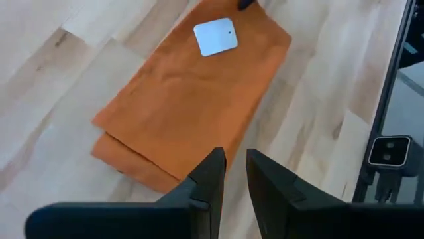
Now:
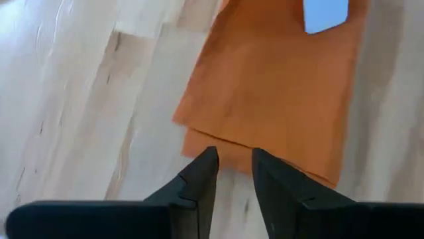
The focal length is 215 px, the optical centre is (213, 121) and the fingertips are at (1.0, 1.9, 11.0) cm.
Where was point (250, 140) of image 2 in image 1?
[154, 155]
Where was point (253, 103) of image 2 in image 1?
[166, 127]
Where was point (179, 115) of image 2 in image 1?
[100, 119]
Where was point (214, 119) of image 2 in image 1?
[130, 130]
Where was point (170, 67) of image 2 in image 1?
[105, 77]
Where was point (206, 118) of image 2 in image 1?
[123, 127]
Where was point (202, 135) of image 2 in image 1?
[115, 141]
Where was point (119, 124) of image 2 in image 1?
[35, 113]
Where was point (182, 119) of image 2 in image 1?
[101, 123]
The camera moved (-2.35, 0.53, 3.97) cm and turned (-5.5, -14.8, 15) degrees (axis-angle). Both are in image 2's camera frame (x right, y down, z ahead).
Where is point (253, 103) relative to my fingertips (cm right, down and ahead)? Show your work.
In image 1: (166, 127)
Lens distortion: small
Without the rotation = (166, 127) rotated by (5.5, 14.8, -15) degrees = (222, 111)
Disparity in x = 222 - 253 = -31 px
Pixels from centre = 222 - 213 = 9 px
Depth = (focal length × move right - pixels from centre × move ahead) / disparity = (215 × (-2.35) - 9 × 3.97) / (-31) = (-505.25 - 35.73) / (-31) = -540.98 / (-31) = 17.5 cm
Right of the camera = (x - centre x) × depth / focal length = (253 - 213) × 17.5 / 215 = 3.3 cm
Down from the camera = (y - centre y) × depth / focal length = (103 - 121) × 17.5 / 215 = -1.5 cm
Offset = (right, down, depth) - fingertips = (3.3, -1.5, 17.5) - (1.0, 1.9, 11.0) = (2.3, -3.4, 6.5) cm
Between the fingers? no
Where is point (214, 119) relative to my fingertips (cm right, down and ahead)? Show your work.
In image 1: (130, 130)
Lens distortion: small
Without the rotation = (130, 130) rotated by (5.5, 14.8, -15) degrees = (191, 122)
Disparity in x = 191 - 214 = -23 px
Pixels from centre = 191 - 213 = -22 px
Depth = (focal length × move right - pixels from centre × move ahead) / disparity = (215 × (-2.35) - (-22) × 3.97) / (-23) = (-505.25 - (-87.34)) / (-23) = -417.91 / (-23) = 18.2 cm
Right of the camera = (x - centre x) × depth / focal length = (214 - 213) × 18.2 / 215 = 0.1 cm
Down from the camera = (y - centre y) × depth / focal length = (119 - 121) × 18.2 / 215 = -0.2 cm
Offset = (right, down, depth) - fingertips = (0.1, -0.2, 18.2) - (1.0, 1.9, 11.0) = (-0.9, -2.1, 7.2) cm
Between the fingers? no
